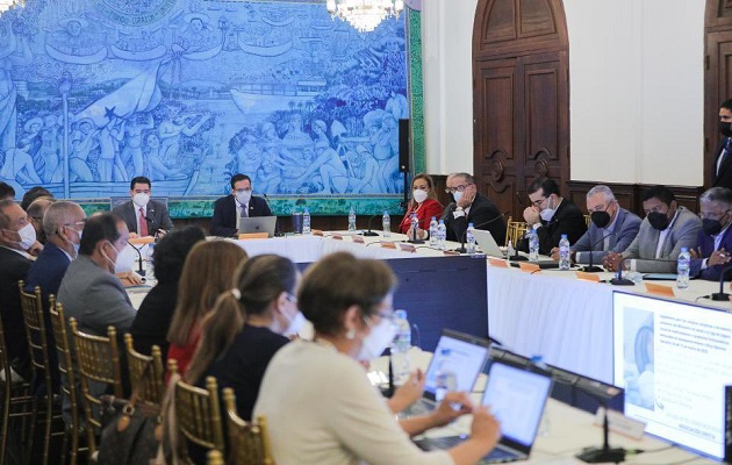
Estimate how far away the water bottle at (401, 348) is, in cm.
392.2
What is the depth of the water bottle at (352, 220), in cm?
981.2
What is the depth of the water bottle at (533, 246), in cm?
716.8
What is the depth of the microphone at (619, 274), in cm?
589.8
